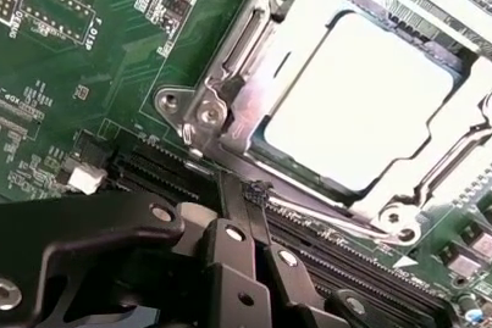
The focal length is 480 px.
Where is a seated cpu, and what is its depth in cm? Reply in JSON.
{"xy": [358, 100], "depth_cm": 13.7}
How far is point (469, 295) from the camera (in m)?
0.182
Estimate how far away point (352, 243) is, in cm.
17.4
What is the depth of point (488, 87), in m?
0.133
